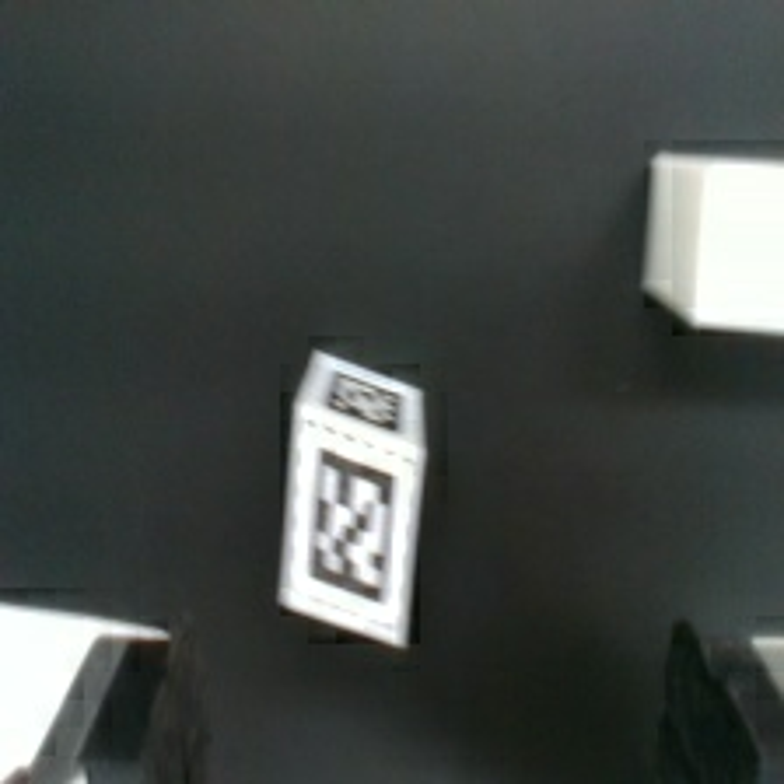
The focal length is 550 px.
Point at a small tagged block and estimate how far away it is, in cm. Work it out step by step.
Pixel: (358, 460)
Opposite edges: (289, 493), (418, 506)
Span in pixels = sqrt((418 - 289)^2 + (506 - 493)^2) = 130 px
True span ≈ 3.2 cm
Depth = focal length * true span / span in pixels = 550 * 3.2 / 130 = 13.5 cm
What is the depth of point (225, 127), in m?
0.154
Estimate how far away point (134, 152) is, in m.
0.156
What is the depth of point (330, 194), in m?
0.156
